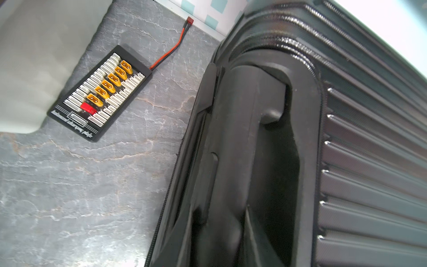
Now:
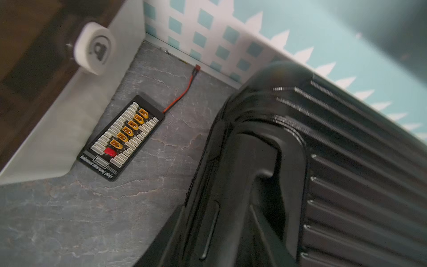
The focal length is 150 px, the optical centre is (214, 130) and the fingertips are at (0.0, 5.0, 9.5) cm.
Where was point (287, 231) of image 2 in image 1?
[303, 178]
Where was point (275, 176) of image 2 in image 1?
[284, 117]
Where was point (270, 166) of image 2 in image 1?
[278, 105]
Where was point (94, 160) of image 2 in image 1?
[68, 117]
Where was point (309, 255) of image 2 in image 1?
[329, 204]
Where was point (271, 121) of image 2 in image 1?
[277, 46]
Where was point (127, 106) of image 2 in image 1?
[107, 57]
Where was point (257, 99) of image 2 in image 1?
[257, 22]
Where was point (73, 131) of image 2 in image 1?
[38, 77]
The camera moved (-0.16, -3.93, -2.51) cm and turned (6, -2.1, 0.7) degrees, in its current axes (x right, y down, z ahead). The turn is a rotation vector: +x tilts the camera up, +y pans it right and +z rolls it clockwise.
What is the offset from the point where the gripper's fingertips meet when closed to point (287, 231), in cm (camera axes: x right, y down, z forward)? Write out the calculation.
Same point in image 1: (303, 178)
Lens distortion: small, but non-square pixels can throw off triangulation
Depth ≈ 12.0 cm
Right of the camera ≈ 5.8 cm
Down from the camera ≈ 7.6 cm
From the fingertips = (right, down, depth) − fingertips = (5.8, 7.6, 12.0) − (0.0, 5.0, 9.5) = (5.8, 2.6, 2.5) cm
Between the fingers? no
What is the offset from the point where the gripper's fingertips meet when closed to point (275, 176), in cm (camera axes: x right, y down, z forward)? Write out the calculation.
Same point in image 1: (284, 117)
Lens distortion: small
Without the rotation = (284, 117) rotated by (-6, 2.1, -0.7) degrees = (290, 132)
Parallax in y = 132 − 176 = -44 px
Pixels from centre = 132 − 130 = 2 px
Depth = (focal length × move down − pixels from centre × move ahead) ÷ parallax = (150 × (-3.93) − 2 × (-2.51)) ÷ (-44) = (-589.5 − (-5.02)) ÷ (-44) = -584.48 ÷ (-44) = 13.3 cm
Right of the camera ≈ 5.4 cm
Down from the camera ≈ 3.8 cm
From the fingertips = (right, down, depth) − fingertips = (5.4, 3.8, 13.3) − (0.0, 5.0, 9.5) = (5.4, -1.2, 3.8) cm
Between the fingers? no
